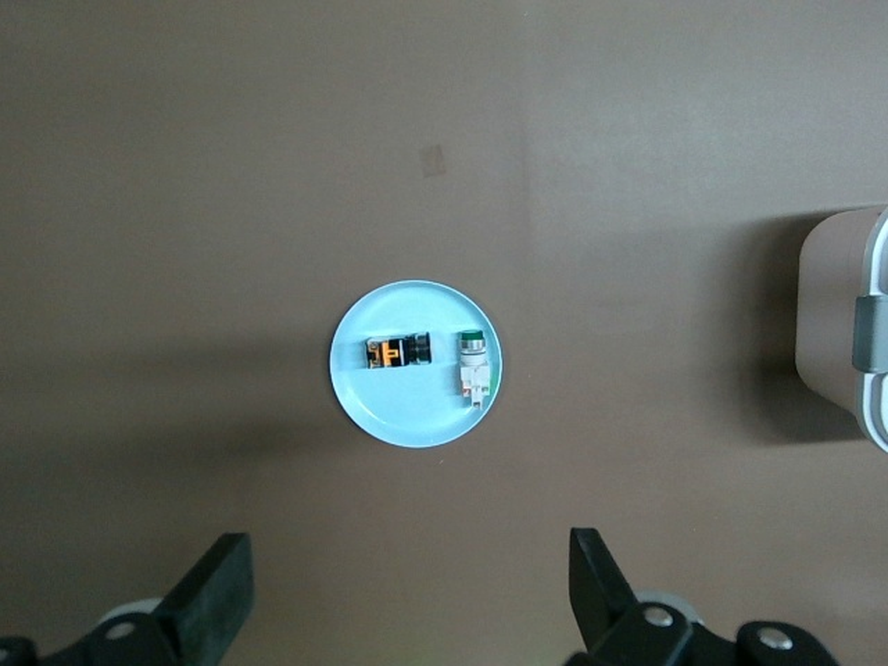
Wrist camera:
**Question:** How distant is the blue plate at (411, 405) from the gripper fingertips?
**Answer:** 43.9 cm

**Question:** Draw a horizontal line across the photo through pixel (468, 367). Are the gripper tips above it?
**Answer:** no

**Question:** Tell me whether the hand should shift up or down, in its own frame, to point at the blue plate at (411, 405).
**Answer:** down

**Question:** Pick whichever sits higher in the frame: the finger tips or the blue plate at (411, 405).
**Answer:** the blue plate at (411, 405)

